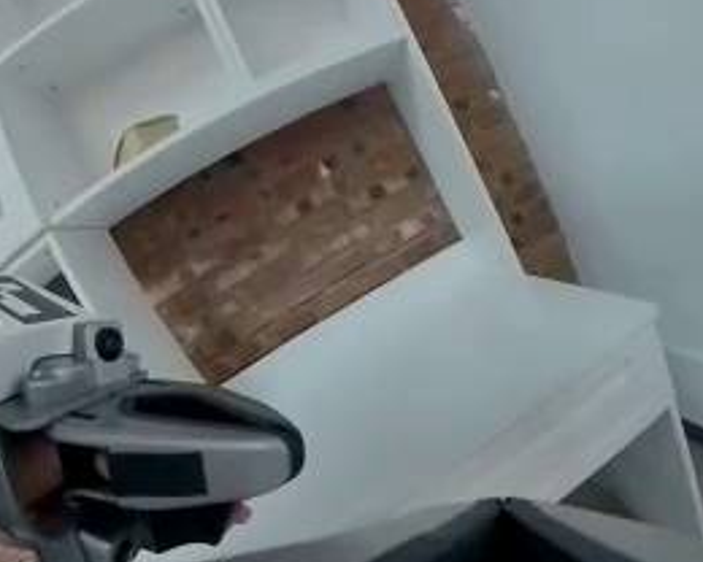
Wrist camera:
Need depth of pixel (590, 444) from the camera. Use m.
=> 0.425m
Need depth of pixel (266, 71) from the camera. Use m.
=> 0.924m
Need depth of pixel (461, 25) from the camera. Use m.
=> 1.015m
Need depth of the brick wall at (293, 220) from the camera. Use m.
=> 1.051m
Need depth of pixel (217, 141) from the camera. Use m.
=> 0.824m
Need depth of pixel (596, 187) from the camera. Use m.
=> 0.860m
